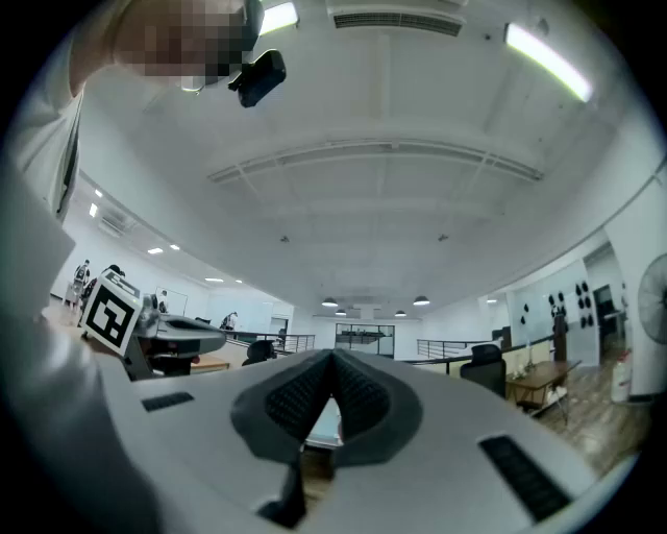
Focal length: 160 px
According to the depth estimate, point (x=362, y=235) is 361cm from the camera.
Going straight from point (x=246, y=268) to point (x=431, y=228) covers 425cm.
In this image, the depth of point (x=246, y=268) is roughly 321cm.
